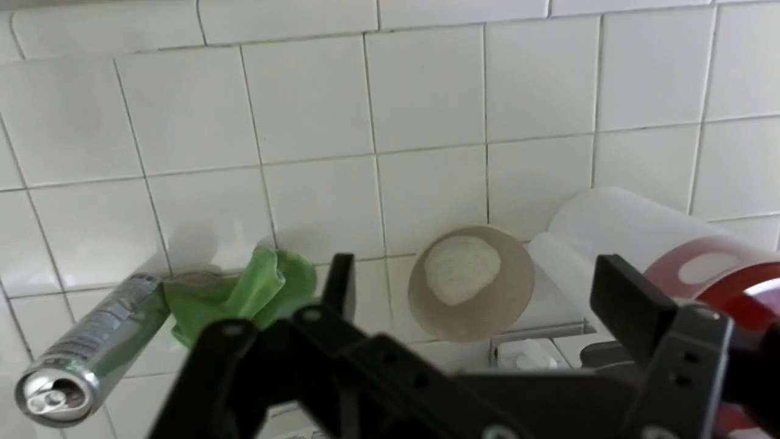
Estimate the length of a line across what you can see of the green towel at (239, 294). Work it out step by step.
Physical size ≈ 14.4 cm
Endpoints: (175, 318), (314, 268)
Size in the image = √((314 − 175)² + (318 − 268)²) = 148 px
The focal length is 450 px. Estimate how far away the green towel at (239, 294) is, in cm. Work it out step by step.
Distance = focal length × physical size ÷ size in the image = 450 × 14.4 ÷ 148 = 43.8 cm
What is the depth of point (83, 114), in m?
0.407
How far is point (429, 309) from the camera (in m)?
0.447
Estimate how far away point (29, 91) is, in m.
0.397
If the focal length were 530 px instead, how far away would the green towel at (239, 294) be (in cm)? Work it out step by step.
Distance = focal length × physical size ÷ size in the image = 530 × 14.4 ÷ 148 = 51.6 cm
